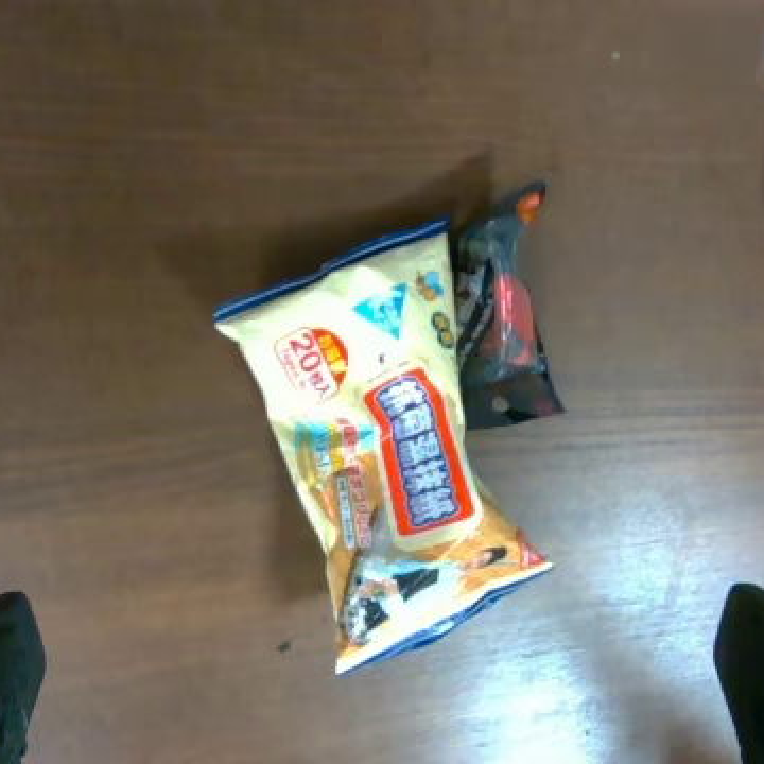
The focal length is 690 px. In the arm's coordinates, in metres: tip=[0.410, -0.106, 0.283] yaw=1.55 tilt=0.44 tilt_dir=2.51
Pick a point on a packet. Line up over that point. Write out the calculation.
Packet: pixel (501, 359)
Going straight down, the gripper lands at: (242, 391)
Offset right in the picture ≈ 0.140 m
Offset up in the picture ≈ 0.019 m
Picture right, in the arm's axes = (cos(yaw), sin(yaw)) = (cos(1.55), sin(1.55)) = (0.021, 1.000)
Picture up, in the arm's axes = (-sin(yaw), cos(yaw)) = (-1.000, 0.021)
Move = offset right × picture right + offset up × picture up = 0.140 × (0.021, 1.000) + 0.019 × (-1.000, 0.021) = (-0.016, 0.140) m
Goal = tip + move = (0.410, -0.106) + (-0.016, 0.140) = (0.394, 0.034) m
Length of the move = √((-0.016)² + 0.140²) = 0.141 m
Lined up before the move (within 0.02 m)? 0.141 ≥ 0.02, so no
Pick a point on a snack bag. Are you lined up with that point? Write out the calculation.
Snack bag: pixel (346, 336)
Going straight down, the gripper lands at: (242, 391)
Offset right in the picture ≈ 0.051 m
Offset up in the picture ≈ 0.032 m
Picture right, in the arm's axes = (cos(yaw), sin(yaw)) = (cos(1.55), sin(1.55)) = (0.021, 1.000)
Picture up, in the arm's axes = (-sin(yaw), cos(yaw)) = (-1.000, 0.021)
Move = offset right × picture right + offset up × picture up = 0.051 × (0.021, 1.000) + 0.032 × (-1.000, 0.021) = (-0.031, 0.052) m
Goal = tip + move = (0.410, -0.106) + (-0.031, 0.052) = (0.379, -0.054) m
Length of the move = √((-0.031)² + 0.052²) = 0.061 m
Lined up (within 0.02 m)? 0.061 ≥ 0.02, so no
